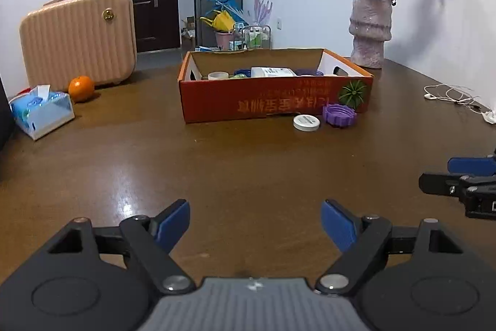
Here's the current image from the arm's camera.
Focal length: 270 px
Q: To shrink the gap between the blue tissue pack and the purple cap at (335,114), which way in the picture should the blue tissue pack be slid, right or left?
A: Right
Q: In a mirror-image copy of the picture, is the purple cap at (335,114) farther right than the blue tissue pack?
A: No
